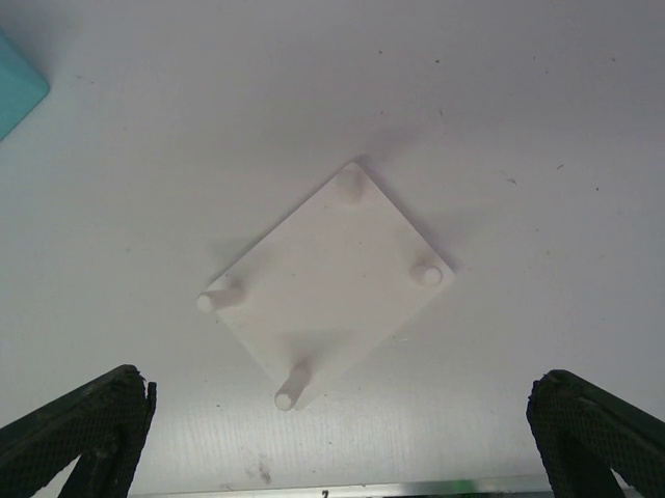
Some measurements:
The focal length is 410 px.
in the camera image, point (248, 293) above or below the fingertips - above
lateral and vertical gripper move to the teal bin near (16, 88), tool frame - 10.4 inches to the left / 1.8 inches up
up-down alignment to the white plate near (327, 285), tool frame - 3.6 inches down
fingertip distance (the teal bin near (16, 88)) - 15.4 inches
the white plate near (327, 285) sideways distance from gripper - 0.2 inches to the left
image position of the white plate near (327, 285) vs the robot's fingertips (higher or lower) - higher
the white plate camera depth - 12.3 inches
